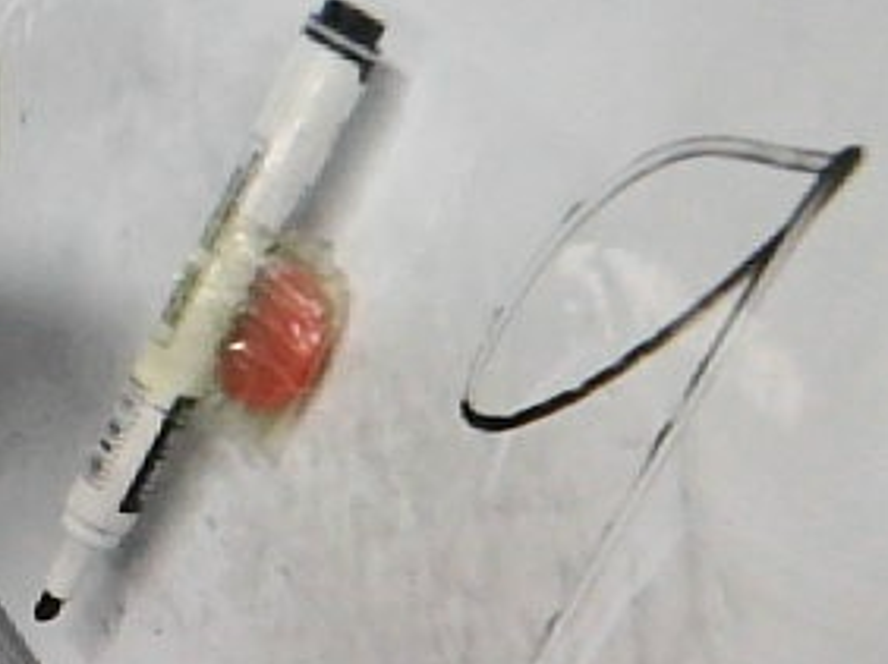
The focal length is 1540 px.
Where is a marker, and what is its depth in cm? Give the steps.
Pixel: (316, 89)
Edge pixels: (51, 618), (358, 9)
Size in pixels = √((358 − 51)² + (618 − 9)²) = 682 px
Physical size ≈ 14.0 cm
Distance from the camera = focal length × physical size ÷ size in pixels = 1540 × 14.0 ÷ 682 = 31.6 cm
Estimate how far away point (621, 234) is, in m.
0.262
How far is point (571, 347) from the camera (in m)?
0.266
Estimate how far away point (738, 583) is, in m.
0.238
